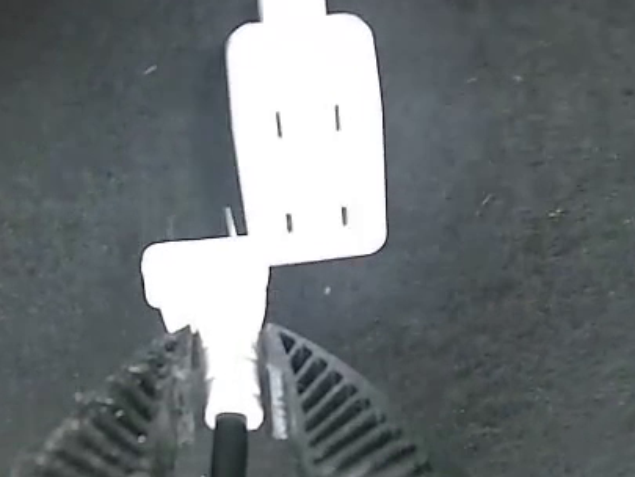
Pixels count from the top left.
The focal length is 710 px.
Q1. As seen in the photo, which lies farther from the camera: the spot at 38,471 or the spot at 333,291?
A1. spot at 333,291

Q2. Which one is deeper in the image, the spot at 431,142 or the spot at 270,13?
A2. spot at 431,142

Q3. distance from camera to the spot at 602,40 (inches)?
A3. 6.3

Q4. Depth reading at the spot at 532,236 (inches)?
A4. 7.0

